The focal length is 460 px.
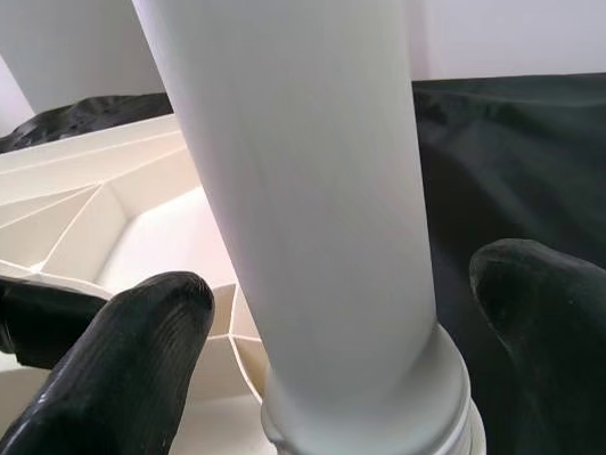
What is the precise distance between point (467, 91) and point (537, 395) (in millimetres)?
465

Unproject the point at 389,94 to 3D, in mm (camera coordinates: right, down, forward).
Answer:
(14, -21, 74)

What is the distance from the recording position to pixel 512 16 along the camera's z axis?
45.0cm

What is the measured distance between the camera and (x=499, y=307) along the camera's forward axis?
0.090 m

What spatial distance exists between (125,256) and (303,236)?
282 millimetres

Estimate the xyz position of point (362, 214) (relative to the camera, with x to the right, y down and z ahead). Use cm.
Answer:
(1.0, -0.2, 7.7)

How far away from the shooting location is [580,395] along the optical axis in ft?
0.219

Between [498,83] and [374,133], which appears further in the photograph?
[498,83]

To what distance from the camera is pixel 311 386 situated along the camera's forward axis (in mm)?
92

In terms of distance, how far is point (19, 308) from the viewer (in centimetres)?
15.2

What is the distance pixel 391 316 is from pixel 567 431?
0.033 meters

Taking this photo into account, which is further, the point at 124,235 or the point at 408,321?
the point at 124,235

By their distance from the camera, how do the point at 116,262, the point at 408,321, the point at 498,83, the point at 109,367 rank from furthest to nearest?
the point at 498,83 → the point at 116,262 → the point at 408,321 → the point at 109,367

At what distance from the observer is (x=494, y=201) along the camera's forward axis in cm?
34.6

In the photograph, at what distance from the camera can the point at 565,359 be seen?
0.230 feet

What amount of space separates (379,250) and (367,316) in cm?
1.3

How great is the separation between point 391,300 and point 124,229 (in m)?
0.313

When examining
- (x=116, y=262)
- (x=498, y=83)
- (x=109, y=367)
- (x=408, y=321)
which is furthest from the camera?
(x=498, y=83)

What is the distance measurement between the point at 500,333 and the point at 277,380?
0.153ft

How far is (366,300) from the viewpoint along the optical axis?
0.275 ft

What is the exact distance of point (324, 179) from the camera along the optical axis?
71mm

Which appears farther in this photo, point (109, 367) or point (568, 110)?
point (568, 110)

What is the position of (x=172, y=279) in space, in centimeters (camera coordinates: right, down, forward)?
(-2.4, 1.0, 8.7)
